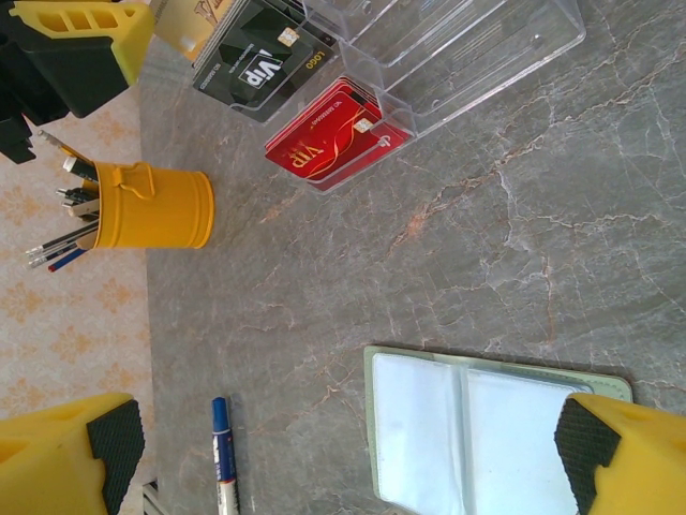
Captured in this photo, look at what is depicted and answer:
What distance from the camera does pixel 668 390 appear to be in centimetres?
16.7

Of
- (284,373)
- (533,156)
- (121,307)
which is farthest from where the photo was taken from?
(121,307)

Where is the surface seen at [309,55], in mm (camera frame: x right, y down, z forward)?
(-22, -117, 246)

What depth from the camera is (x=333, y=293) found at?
0.321 metres

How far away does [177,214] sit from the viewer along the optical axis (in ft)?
1.465

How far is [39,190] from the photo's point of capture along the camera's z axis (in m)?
0.634

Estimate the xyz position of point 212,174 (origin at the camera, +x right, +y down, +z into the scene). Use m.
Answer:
(-0.152, -0.090, 0.474)

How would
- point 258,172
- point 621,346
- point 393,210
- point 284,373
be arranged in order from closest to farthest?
point 621,346 < point 393,210 < point 284,373 < point 258,172

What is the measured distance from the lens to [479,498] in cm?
22.4

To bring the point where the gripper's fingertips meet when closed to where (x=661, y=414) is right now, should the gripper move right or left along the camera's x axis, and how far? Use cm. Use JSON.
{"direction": "right", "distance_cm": 5.9}

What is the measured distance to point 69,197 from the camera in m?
0.446

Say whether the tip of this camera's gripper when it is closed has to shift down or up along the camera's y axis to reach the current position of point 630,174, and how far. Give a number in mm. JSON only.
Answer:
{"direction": "up", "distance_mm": 69}

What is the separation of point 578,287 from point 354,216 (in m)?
0.156

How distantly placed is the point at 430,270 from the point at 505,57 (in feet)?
0.401

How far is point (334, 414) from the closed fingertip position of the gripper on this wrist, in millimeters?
246

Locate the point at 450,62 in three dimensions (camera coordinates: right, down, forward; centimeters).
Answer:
(5.9, -10.9, 23.9)

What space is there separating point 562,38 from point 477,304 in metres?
0.137

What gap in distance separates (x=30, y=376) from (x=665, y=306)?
2.452ft

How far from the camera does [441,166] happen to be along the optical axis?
0.247 metres

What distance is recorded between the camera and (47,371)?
61.5cm

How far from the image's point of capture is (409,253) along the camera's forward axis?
26.5 cm

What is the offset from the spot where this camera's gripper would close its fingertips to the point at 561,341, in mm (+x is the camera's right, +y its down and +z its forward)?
(101, 7, 105)

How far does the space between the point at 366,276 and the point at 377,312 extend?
1.06 inches

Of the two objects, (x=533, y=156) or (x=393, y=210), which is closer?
(x=533, y=156)

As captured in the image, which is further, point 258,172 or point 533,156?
point 258,172

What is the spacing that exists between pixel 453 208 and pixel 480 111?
0.055 meters

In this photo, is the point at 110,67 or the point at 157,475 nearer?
the point at 110,67
